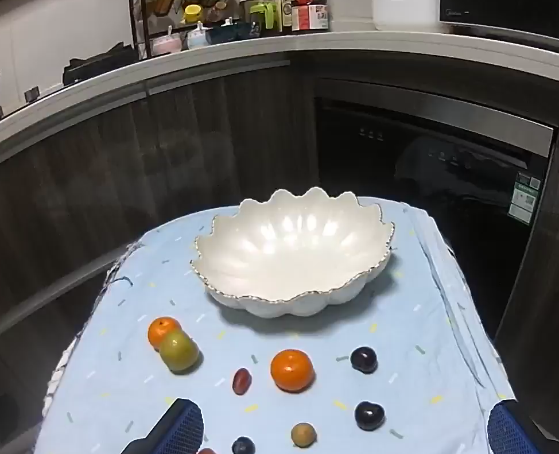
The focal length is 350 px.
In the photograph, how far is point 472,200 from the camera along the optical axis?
574mm

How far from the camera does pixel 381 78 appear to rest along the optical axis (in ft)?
2.155

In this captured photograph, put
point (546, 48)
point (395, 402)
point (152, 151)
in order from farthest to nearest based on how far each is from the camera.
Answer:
point (152, 151), point (546, 48), point (395, 402)

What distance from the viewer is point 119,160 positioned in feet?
2.329

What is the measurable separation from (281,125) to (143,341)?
64.5cm

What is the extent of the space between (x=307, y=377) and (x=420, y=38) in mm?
550

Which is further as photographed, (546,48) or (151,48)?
(151,48)

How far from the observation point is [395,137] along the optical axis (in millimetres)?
685

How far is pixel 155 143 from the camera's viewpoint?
0.743 metres

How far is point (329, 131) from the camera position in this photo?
865mm

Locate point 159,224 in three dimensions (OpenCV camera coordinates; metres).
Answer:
(-0.290, -0.016, 0.822)

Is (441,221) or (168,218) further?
(168,218)

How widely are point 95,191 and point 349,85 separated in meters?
0.595

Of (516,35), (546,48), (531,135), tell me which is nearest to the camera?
(531,135)

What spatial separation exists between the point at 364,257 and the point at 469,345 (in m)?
0.202

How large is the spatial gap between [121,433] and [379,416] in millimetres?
283

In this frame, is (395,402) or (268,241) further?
(268,241)

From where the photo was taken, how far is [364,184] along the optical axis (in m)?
0.831

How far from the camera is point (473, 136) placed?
528 mm

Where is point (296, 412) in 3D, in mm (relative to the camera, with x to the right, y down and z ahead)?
(13, 184, 320)

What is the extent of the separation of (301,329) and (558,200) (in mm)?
432

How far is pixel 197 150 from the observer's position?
0.807 metres

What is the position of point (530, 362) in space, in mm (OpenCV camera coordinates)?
(499, 254, 539)
